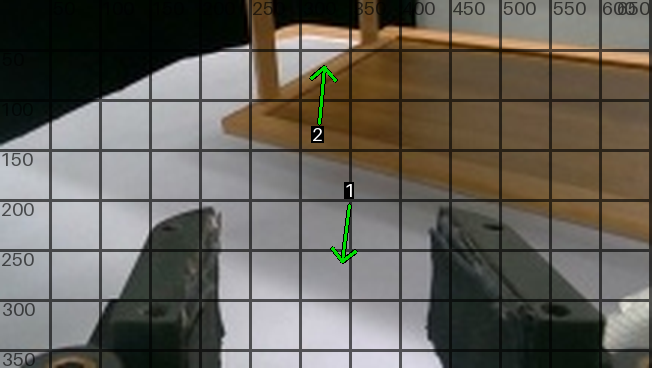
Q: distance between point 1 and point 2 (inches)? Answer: 9.8
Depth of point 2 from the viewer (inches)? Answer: 21.2
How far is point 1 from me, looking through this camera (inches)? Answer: 12.9
